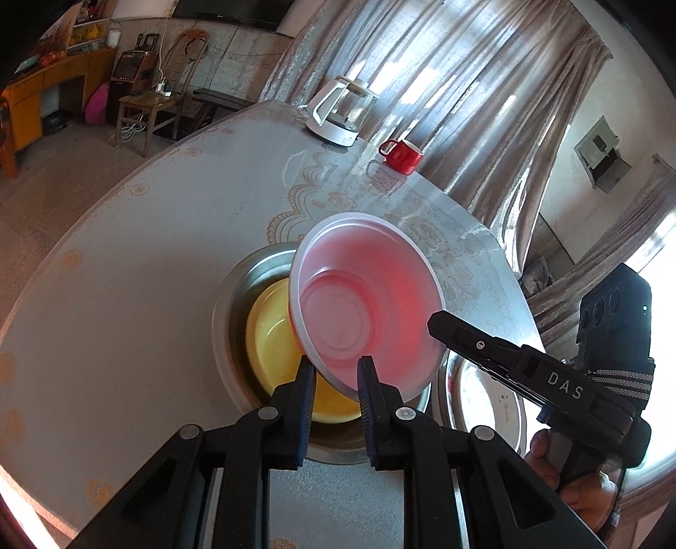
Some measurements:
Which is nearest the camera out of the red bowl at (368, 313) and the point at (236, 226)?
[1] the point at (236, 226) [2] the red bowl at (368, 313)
2
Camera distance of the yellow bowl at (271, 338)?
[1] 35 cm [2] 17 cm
2
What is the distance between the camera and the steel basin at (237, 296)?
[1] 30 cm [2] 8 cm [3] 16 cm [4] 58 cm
3
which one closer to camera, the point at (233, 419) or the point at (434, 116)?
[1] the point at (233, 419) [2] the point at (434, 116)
1
